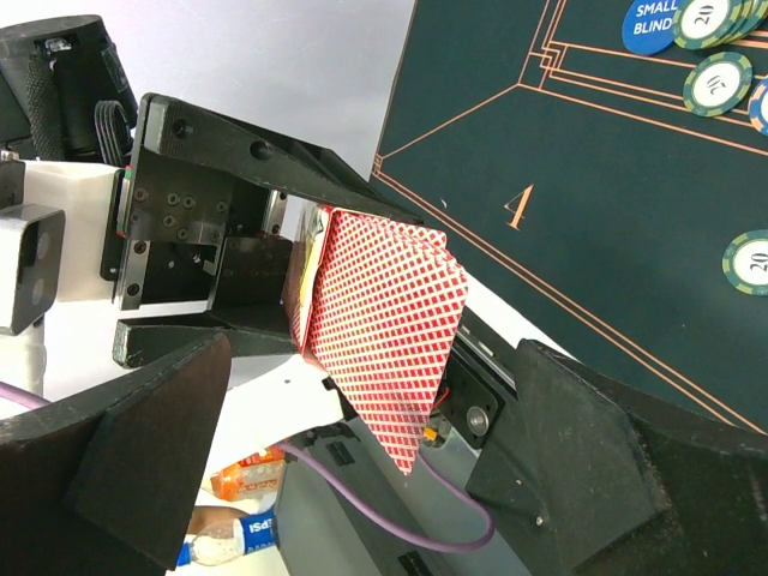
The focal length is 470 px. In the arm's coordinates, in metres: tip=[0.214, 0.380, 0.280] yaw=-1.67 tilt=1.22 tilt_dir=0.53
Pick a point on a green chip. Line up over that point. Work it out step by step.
Green chip: pixel (718, 83)
Going straight down, the gripper lands at: (390, 344)
Offset right in the image ≈ -0.014 m, ignoring height (the point only appears right of the landing spot because of the viewpoint)
Offset up in the image ≈ 0.151 m
Image right, in the arm's axes = (cos(yaw), sin(yaw)) = (cos(-1.67), sin(-1.67)) = (-0.099, -0.995)
Image up, in the arm's axes = (-sin(yaw), cos(yaw)) = (0.995, -0.099)
Move = offset right × image right + offset up × image up = -0.014 × (-0.099, -0.995) + 0.151 × (0.995, -0.099) = (0.152, -0.001) m
Target = tip + move = (0.214, 0.380) + (0.152, -0.001) = (0.366, 0.379) m
Length of the move = √(0.152² + (-0.001)²) = 0.152 m
Lined up before the move (within 0.02 m)? 0.152 ≥ 0.02, so no
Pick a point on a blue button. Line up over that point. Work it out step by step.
Blue button: pixel (646, 30)
Going straight down, the gripper lands at: (390, 344)
Offset right in the image ≈ -0.059 m, ignoring height (the point only appears right of the landing spot because of the viewpoint)
Offset up in the image ≈ 0.204 m
Image right, in the arm's axes = (cos(yaw), sin(yaw)) = (cos(-1.67), sin(-1.67)) = (-0.099, -0.995)
Image up, in the arm's axes = (-sin(yaw), cos(yaw)) = (0.995, -0.099)
Move = offset right × image right + offset up × image up = -0.059 × (-0.099, -0.995) + 0.204 × (0.995, -0.099) = (0.209, 0.039) m
Target = tip + move = (0.214, 0.380) + (0.209, 0.039) = (0.423, 0.419) m
Length of the move = √(0.209² + 0.039²) = 0.213 m
Lined up before the move (within 0.02 m)? 0.213 ≥ 0.02, so no
